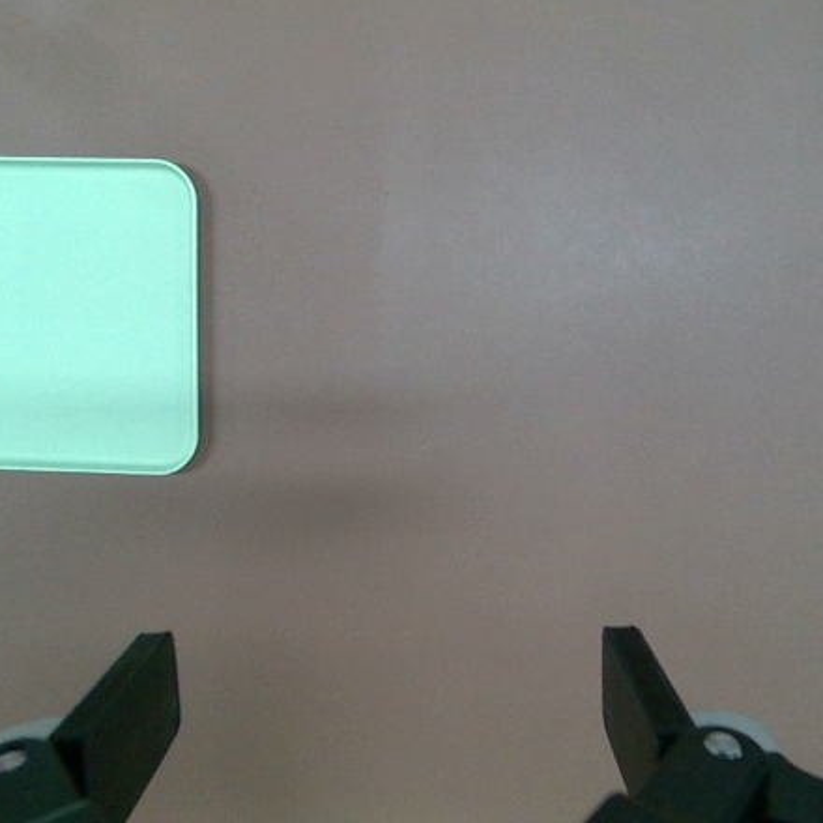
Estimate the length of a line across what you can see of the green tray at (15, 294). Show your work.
Physical size ≈ 26.6 cm
Opposite edges: (13, 468), (19, 160)
Size in pixels = √((19 - 13)² + (468 - 160)²) = 308 px
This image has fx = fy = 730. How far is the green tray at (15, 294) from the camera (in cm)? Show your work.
Depth = focal length · physical size / size in pixels = 730 · 26.6 / 308 = 63.0 cm
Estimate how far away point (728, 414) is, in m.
0.606
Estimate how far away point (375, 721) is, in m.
0.646
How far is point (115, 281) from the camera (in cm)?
61.3
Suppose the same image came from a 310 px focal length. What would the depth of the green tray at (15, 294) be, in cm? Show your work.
Depth = focal length · physical size / size in pixels = 310 · 26.6 / 308 = 26.8 cm
